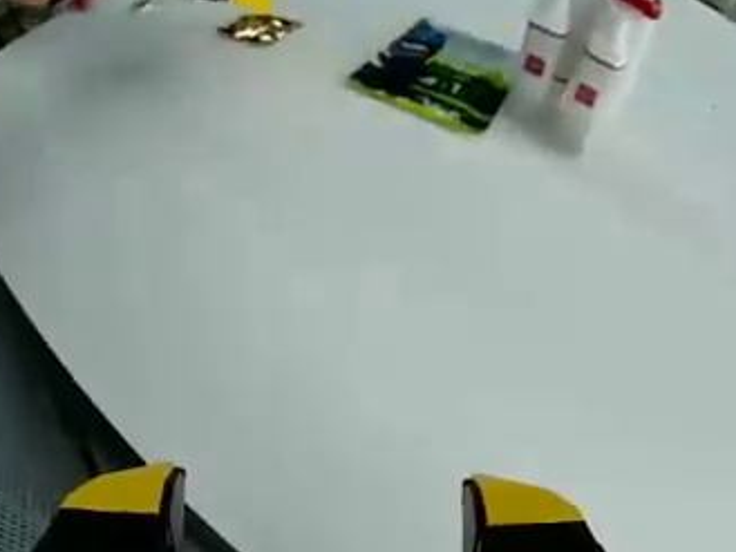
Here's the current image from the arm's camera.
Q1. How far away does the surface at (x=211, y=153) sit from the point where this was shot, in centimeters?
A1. roughly 29.6cm

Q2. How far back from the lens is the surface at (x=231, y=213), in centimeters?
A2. roughly 26.8cm

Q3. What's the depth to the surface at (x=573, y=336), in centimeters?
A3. roughly 24.1cm

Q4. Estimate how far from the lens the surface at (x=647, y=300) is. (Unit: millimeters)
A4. roughly 259mm

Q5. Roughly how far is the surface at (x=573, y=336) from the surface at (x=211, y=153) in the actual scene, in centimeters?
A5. roughly 25.1cm

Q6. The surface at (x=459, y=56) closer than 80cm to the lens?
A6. yes

